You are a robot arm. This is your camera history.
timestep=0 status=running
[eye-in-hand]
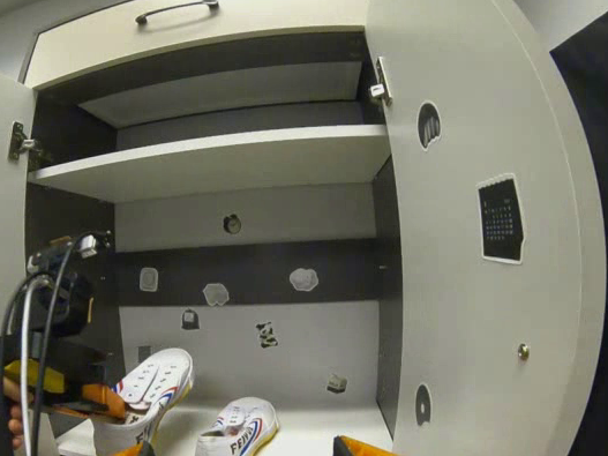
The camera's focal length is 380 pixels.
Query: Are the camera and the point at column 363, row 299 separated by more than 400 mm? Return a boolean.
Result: true
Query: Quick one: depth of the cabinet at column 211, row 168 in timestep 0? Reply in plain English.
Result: The z-distance from the camera to the cabinet at column 211, row 168 in timestep 0 is 515 mm.
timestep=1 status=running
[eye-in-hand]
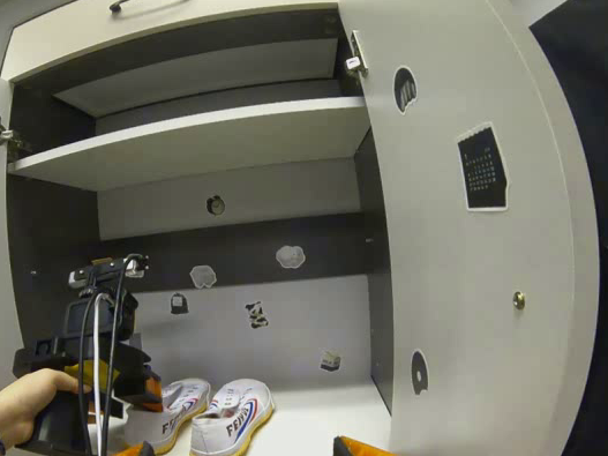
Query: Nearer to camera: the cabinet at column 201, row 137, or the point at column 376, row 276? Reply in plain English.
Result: Of the cabinet at column 201, row 137 and the point at column 376, row 276, nearest the camera position is the cabinet at column 201, row 137.
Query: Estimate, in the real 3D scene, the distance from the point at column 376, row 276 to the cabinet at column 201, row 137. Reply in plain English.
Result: The vector from the point at column 376, row 276 to the cabinet at column 201, row 137 has a length of 349 mm.
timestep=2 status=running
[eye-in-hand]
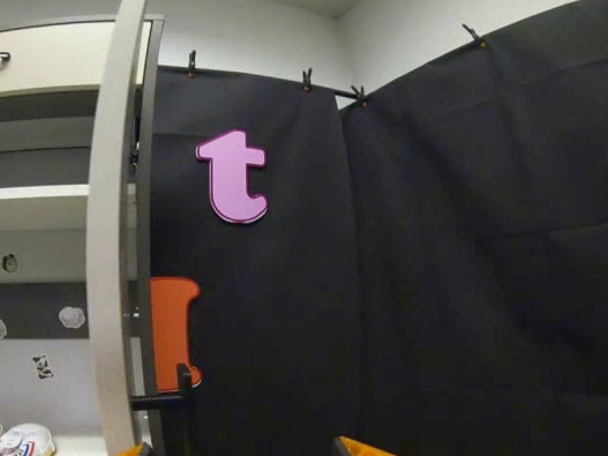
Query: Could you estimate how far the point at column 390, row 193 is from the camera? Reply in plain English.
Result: Seen from the camera, the point at column 390, row 193 lies at a depth of 1031 mm.
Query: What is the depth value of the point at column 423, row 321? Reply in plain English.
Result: The point at column 423, row 321 appears at a camera distance of 886 mm.
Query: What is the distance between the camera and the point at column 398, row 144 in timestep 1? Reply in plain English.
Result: The estimated depth of the point at column 398, row 144 in timestep 1 from the camera is 310 mm.
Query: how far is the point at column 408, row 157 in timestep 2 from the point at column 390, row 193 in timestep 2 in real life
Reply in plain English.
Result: The 3D distance between the point at column 390, row 193 in timestep 2 and the point at column 408, row 157 in timestep 2 comes to 128 mm.
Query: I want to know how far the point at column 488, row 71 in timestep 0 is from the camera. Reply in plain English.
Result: The point at column 488, row 71 in timestep 0 sits 161 mm from the camera.
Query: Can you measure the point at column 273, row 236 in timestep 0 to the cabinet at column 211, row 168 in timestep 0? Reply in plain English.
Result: The segment joining the point at column 273, row 236 in timestep 0 and the cabinet at column 211, row 168 in timestep 0 has a length of 220 mm.
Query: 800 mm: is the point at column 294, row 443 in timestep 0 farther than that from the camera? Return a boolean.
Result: false
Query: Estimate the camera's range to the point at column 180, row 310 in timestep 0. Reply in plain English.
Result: The depth of the point at column 180, row 310 in timestep 0 is 676 mm.
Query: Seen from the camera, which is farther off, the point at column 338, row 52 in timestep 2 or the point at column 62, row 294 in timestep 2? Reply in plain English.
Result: Looking at the point at column 338, row 52 in timestep 2 and the point at column 62, row 294 in timestep 2, the one further back is the point at column 338, row 52 in timestep 2.
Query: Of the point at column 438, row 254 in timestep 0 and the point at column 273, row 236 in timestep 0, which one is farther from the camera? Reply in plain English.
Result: Given the point at column 273, row 236 in timestep 0 and the point at column 438, row 254 in timestep 0, the farther one from the lens is the point at column 273, row 236 in timestep 0.
